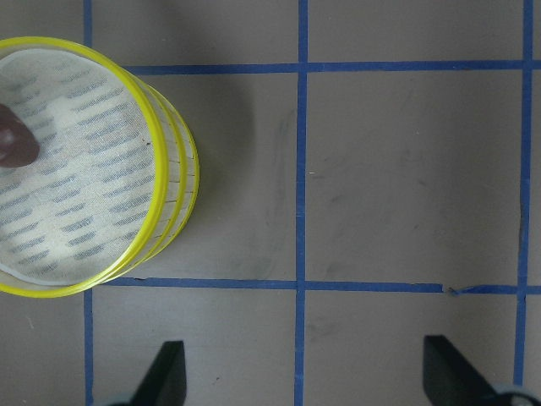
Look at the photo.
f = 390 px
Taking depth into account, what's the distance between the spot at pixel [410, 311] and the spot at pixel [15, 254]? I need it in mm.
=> Around 398 mm, point to point.
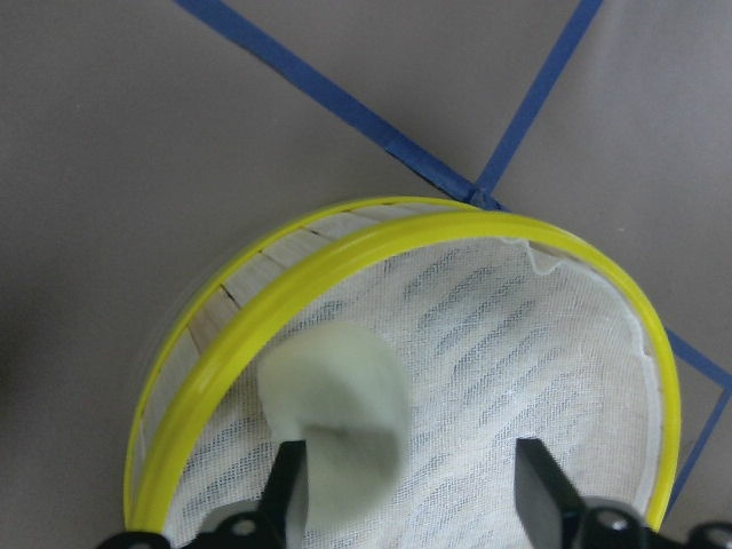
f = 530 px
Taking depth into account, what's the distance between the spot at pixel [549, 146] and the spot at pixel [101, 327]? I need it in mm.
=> Around 205 mm, point to point.
